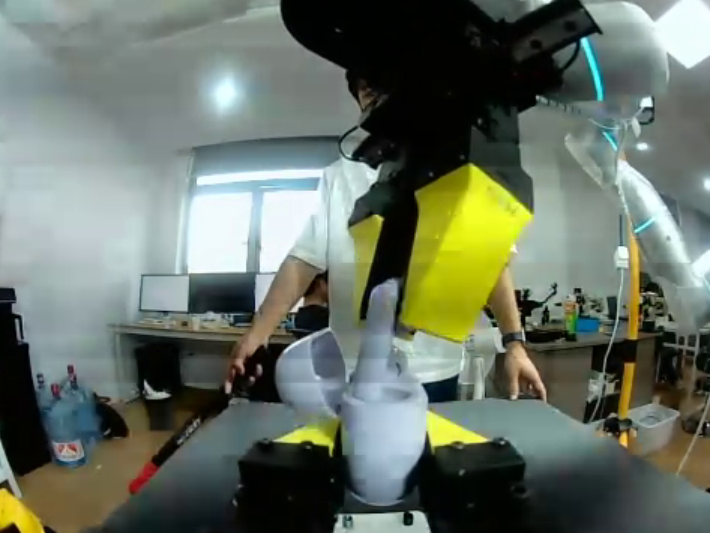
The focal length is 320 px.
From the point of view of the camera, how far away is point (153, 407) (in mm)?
1700

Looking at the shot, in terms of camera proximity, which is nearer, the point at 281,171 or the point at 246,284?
the point at 246,284

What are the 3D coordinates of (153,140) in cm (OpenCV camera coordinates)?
(-209.6, -134.2, 260.6)

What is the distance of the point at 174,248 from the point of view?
9.456 feet

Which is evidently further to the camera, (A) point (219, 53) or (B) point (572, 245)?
(B) point (572, 245)

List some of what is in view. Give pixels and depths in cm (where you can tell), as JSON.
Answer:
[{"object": "lid", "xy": [312, 371]}, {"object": "case", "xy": [383, 412], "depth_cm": 7.8}, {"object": "pale earbud", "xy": [380, 325], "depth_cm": 7.9}]

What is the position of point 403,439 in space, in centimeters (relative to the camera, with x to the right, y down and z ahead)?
(1.3, 4.8, 7.8)

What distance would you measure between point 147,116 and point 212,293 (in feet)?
5.89

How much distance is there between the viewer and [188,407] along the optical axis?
7.094 ft

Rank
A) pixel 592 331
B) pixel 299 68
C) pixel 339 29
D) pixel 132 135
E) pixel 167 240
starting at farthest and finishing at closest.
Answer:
pixel 167 240
pixel 132 135
pixel 299 68
pixel 592 331
pixel 339 29

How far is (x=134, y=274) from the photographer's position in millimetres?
2451

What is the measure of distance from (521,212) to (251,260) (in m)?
3.09

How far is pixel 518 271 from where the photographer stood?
2.66 meters

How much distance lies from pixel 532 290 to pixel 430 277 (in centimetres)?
303.5

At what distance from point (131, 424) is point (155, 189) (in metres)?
2.24

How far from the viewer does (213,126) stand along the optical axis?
2.62 m

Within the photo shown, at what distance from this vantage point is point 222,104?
2307 mm

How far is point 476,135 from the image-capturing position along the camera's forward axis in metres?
0.07
